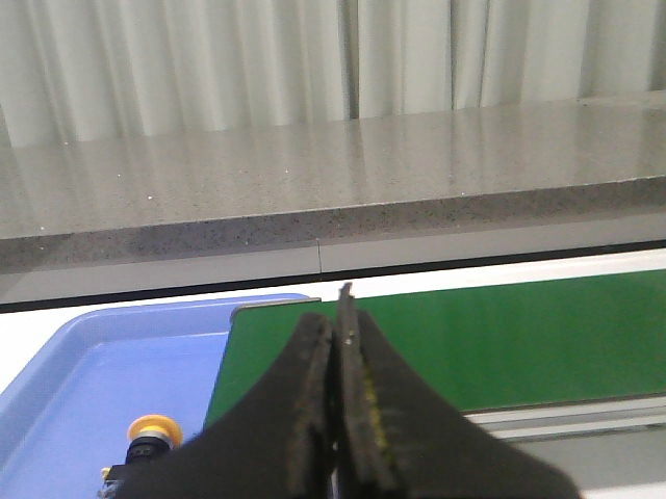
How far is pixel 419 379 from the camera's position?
8.5 centimetres

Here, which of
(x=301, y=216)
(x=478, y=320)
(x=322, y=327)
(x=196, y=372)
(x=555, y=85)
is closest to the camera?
(x=322, y=327)

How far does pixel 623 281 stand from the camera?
44.2 cm

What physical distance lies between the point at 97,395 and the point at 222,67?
0.777 metres

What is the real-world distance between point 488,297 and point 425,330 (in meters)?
0.073

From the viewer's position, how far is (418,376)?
0.086 meters

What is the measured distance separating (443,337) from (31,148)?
3.534 feet

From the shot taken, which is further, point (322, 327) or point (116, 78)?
point (116, 78)

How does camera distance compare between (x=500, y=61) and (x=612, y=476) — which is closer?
(x=612, y=476)

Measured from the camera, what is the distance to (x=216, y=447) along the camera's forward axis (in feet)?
0.217

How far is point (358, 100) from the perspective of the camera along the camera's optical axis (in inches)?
44.23

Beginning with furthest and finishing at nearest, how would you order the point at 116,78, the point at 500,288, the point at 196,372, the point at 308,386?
the point at 116,78 > the point at 196,372 > the point at 500,288 > the point at 308,386

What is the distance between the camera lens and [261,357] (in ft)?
1.264

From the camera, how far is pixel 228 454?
2.54 inches

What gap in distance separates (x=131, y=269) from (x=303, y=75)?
630 millimetres

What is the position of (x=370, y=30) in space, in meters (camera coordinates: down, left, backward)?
(-0.405, -0.077, -1.060)

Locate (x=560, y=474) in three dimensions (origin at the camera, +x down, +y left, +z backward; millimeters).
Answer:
(29, -27, -61)

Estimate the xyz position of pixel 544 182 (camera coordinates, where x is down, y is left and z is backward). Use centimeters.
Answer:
(-5.3, -25.7, -62.5)

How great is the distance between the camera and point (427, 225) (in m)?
0.613

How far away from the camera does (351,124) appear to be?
1.124 metres

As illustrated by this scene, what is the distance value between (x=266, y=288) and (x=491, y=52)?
787 mm

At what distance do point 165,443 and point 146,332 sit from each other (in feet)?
0.617

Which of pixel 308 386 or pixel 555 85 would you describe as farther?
pixel 555 85
